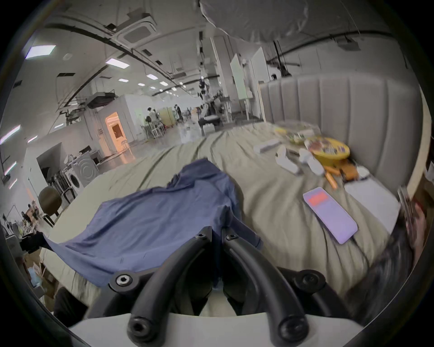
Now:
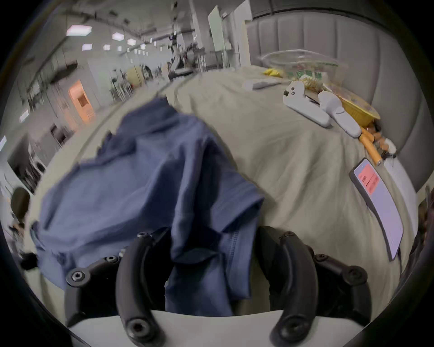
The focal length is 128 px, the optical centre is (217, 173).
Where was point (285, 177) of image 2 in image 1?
[261, 199]
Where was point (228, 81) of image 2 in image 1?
[246, 145]
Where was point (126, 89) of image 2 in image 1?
[159, 129]
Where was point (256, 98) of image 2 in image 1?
[260, 159]
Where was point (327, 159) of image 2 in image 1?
[286, 191]
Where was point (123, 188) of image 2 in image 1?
[193, 203]
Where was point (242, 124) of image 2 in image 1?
[249, 178]
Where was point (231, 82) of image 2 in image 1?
[247, 146]
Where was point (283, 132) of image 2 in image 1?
[267, 180]
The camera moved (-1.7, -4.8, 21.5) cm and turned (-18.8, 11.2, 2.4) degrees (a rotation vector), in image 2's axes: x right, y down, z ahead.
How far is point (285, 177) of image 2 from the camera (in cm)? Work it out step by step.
Match in image 1: (261, 199)
Lens distortion: too large to triangulate
Estimated depth ~ 11.6 cm
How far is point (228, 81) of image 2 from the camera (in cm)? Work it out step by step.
Match in image 1: (246, 145)
Lens distortion: too large to triangulate
Estimated depth ~ 34.4 cm
